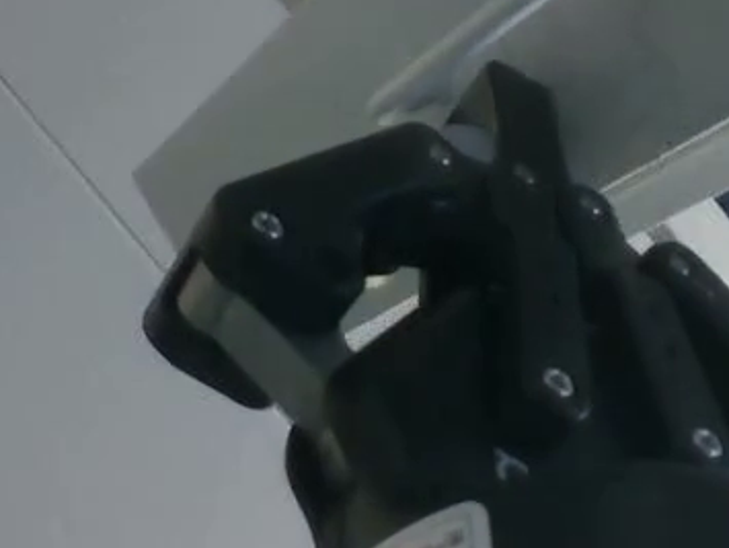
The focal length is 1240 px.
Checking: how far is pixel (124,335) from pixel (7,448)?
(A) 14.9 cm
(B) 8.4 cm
A
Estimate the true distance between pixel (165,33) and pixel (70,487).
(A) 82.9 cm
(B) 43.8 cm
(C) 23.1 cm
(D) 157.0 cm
B
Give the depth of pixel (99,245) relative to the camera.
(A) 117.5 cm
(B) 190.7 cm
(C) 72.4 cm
A
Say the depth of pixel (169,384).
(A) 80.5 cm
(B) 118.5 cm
B
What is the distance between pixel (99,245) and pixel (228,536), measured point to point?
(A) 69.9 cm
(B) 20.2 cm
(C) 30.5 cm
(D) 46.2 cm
C
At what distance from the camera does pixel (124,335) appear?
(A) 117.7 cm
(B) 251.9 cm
A
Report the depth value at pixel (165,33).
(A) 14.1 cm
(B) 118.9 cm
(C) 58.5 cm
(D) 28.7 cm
B
